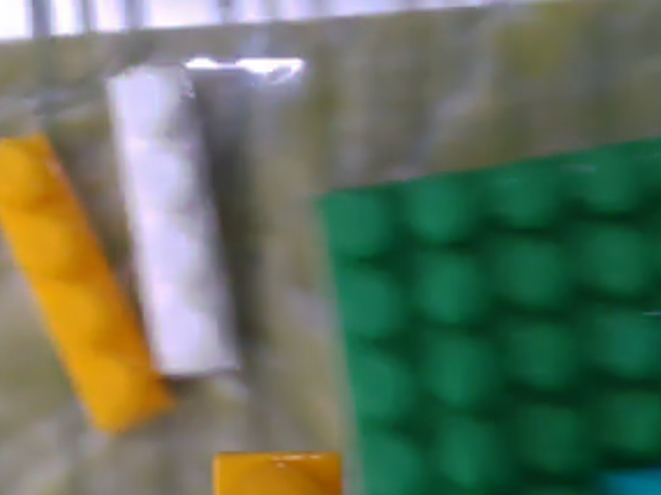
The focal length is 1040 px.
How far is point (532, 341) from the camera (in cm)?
39.1
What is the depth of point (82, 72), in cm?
44.7
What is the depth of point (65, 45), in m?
0.45
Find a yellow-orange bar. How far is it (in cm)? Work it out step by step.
Position in the image: (17, 167)
Opposite edges: (5, 140), (139, 422)
Span in the image = √((139 - 5)² + (422 - 140)²) = 312 px
Real span ≈ 12.3 cm
Depth = focal length · real span / span in the image = 1040 · 12.3 / 312 = 41.0 cm
